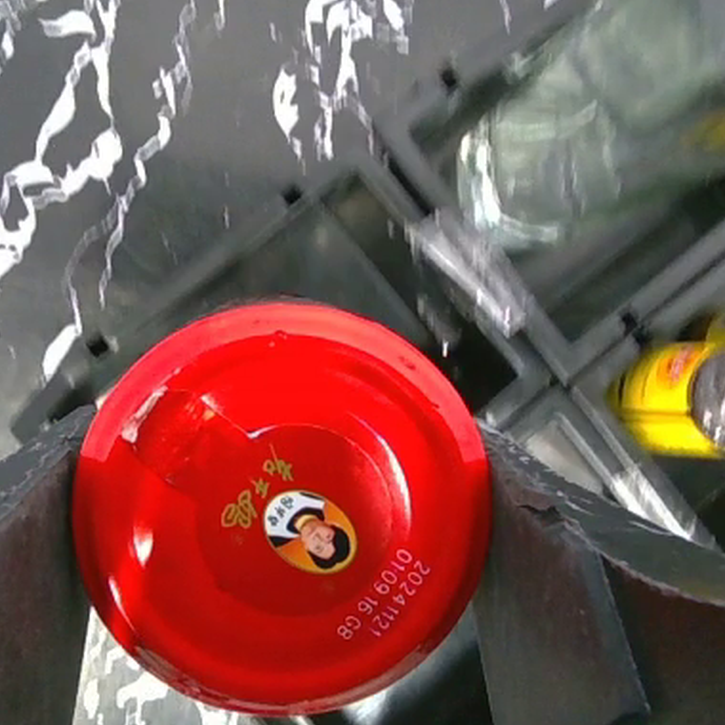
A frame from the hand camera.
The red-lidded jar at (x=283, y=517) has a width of 62 mm.
